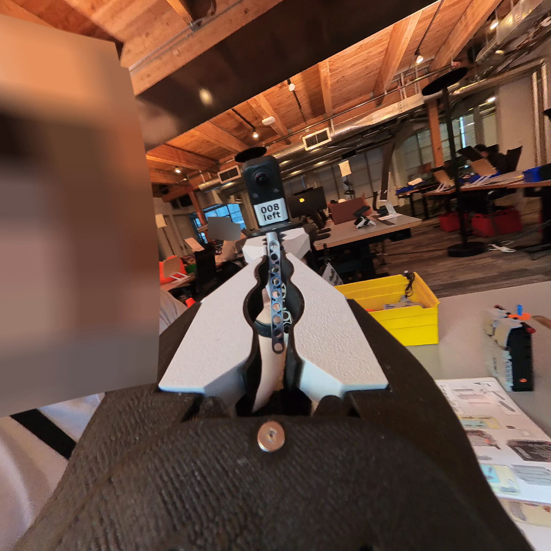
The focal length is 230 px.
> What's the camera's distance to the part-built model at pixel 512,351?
0.34 m.
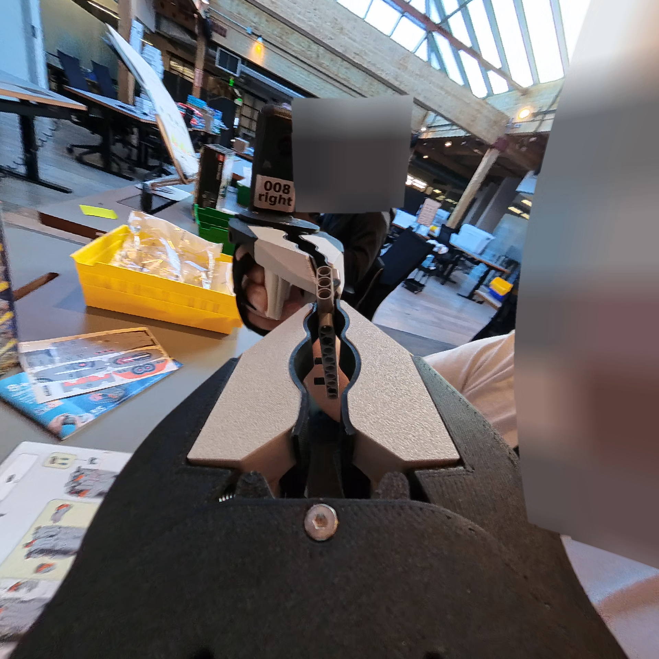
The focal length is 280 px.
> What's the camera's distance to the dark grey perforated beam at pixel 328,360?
0.14 m.
